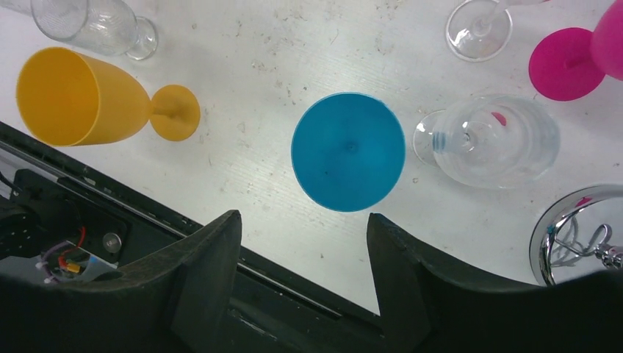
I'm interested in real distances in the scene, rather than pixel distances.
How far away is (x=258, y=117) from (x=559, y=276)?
0.392m

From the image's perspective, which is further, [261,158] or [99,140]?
[261,158]

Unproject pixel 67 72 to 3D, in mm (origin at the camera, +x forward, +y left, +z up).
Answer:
(274, 211, 90)

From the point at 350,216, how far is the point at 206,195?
19.5 cm

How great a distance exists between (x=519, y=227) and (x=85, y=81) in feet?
1.567

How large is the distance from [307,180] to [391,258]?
0.437ft

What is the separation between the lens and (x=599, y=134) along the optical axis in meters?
0.339

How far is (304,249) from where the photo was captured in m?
0.415

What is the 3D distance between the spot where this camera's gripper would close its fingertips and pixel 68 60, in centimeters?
26.1

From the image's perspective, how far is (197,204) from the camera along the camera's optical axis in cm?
43.5

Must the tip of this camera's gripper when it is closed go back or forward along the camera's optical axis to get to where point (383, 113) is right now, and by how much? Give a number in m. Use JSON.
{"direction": "forward", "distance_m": 0.070}

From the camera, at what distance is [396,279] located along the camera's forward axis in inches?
3.91

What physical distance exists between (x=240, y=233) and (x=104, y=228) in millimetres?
410

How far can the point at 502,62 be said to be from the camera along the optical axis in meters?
0.347

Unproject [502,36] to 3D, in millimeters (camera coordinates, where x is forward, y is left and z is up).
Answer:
(344, -211, 152)

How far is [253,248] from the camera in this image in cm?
42.7

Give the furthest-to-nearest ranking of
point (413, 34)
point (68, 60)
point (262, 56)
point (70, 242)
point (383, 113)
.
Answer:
point (70, 242), point (262, 56), point (413, 34), point (68, 60), point (383, 113)

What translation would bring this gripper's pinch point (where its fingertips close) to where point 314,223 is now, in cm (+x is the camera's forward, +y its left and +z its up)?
(25.9, -1.0, -4.2)

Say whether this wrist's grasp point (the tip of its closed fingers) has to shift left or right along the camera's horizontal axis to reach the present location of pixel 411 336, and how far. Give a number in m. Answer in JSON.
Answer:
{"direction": "right", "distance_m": 0.031}

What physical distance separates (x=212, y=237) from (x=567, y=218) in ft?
1.285

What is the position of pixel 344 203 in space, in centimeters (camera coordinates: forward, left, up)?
(23.0, -2.5, -2.0)

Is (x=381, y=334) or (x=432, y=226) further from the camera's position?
(x=381, y=334)

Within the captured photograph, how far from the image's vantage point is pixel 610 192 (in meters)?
0.337

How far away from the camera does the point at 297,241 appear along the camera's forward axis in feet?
1.362

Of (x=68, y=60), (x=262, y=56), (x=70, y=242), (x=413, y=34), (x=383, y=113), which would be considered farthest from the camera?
(x=70, y=242)

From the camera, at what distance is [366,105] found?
221 millimetres
